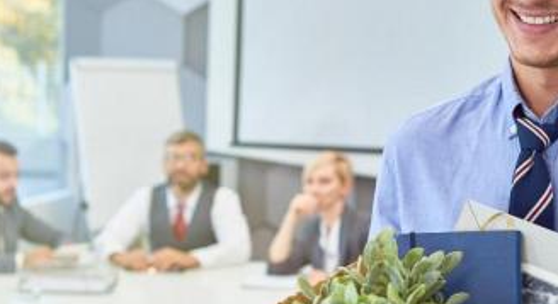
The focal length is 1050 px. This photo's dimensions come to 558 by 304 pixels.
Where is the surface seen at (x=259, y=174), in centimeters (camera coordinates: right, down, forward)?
(-12, 13, 619)

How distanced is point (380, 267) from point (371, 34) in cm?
495

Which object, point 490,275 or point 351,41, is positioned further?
point 351,41

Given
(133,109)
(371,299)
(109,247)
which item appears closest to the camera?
(371,299)

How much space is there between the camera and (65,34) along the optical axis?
652 centimetres

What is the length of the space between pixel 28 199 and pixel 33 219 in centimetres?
153

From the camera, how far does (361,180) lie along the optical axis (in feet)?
19.4

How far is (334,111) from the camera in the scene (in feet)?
19.5

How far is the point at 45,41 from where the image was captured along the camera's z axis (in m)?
6.45

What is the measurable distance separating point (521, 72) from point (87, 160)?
4.59 m

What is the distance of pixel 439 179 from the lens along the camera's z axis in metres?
1.20

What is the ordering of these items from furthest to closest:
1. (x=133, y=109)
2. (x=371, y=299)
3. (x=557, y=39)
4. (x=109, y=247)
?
(x=133, y=109)
(x=109, y=247)
(x=557, y=39)
(x=371, y=299)

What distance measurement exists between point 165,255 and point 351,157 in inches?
83.9

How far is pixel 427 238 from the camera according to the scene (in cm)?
101

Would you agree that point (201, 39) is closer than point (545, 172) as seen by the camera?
No

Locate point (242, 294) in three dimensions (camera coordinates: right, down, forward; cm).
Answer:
(-12, 49, 358)

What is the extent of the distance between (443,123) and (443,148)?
0.03 metres

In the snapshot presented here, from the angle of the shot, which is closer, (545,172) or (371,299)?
(371,299)

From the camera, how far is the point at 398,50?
5.80 meters

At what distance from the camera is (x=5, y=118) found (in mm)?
6189

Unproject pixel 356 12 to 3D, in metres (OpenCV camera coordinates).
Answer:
(0.43, -0.78, 5.85)

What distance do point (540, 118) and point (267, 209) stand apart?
16.6ft

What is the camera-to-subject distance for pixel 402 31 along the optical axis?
5789 millimetres
